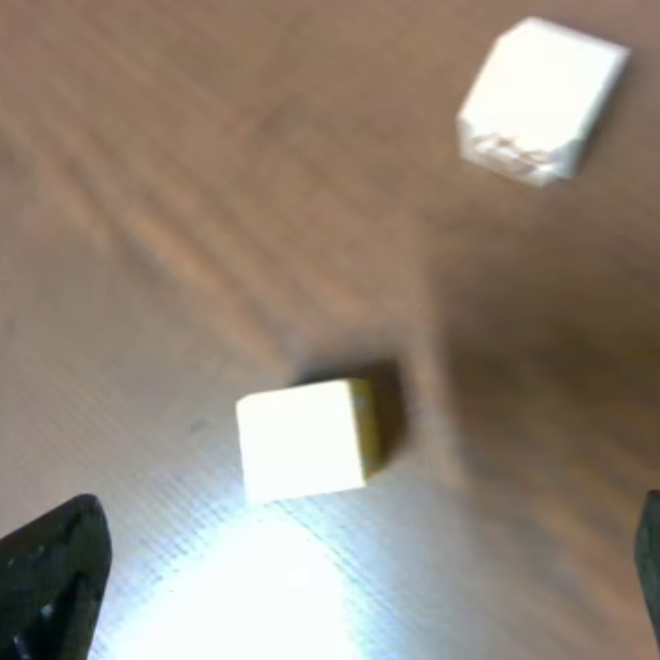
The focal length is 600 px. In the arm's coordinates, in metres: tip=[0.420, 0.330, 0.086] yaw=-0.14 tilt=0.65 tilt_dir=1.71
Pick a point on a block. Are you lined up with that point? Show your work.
Block: pixel (552, 66)
Going straight down, the gripper lands at: (424, 496)
Error right in the picture ≈ 0.042 m
Error up in the picture ≈ 0.119 m
Picture right, in the arm's axes = (cos(yaw), sin(yaw)) = (cos(-0.14), sin(-0.14)) = (0.990, -0.140)
Picture up, in the arm's axes = (-sin(yaw), cos(yaw)) = (0.140, 0.990)
Move = error right × picture right + error up × picture up = 0.042 × (0.990, -0.140) + 0.119 × (0.140, 0.990) = (0.058, 0.112) m
Target = tip + move = (0.420, 0.330) + (0.058, 0.112) = (0.478, 0.442) m
Length of the move = √(0.058² + 0.112²) = 0.126 m
Lined up (within 0.02 m)? 0.126 ≥ 0.02, so no
